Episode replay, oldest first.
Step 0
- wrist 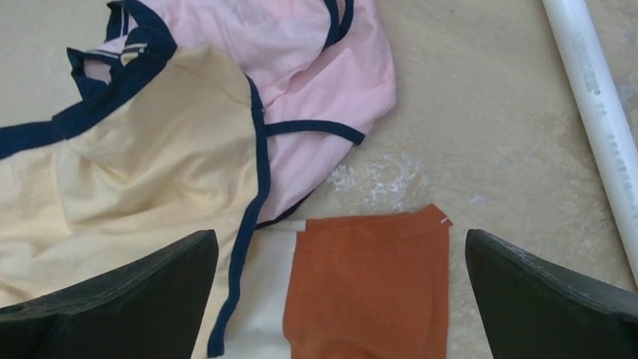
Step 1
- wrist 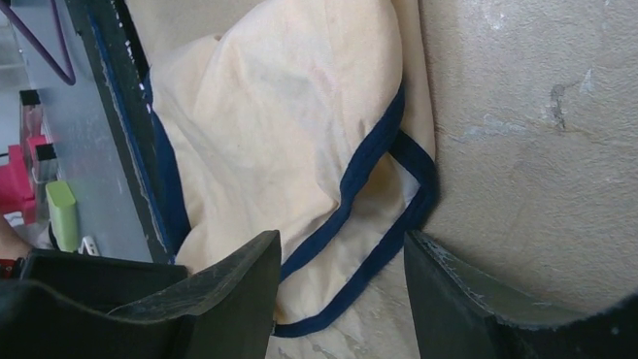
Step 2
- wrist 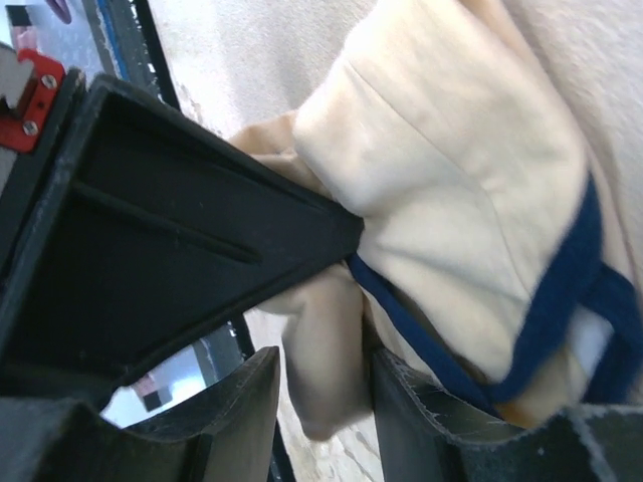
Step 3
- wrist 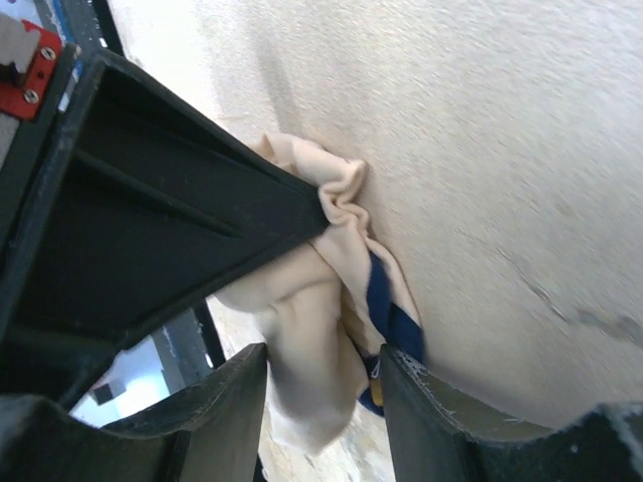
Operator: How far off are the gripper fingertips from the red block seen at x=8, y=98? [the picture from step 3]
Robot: 0.108 m.
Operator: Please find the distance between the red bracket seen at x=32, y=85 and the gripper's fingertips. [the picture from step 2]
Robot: 0.107 m.
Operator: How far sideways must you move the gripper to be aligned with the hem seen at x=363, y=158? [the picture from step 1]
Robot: Right 0.008 m.
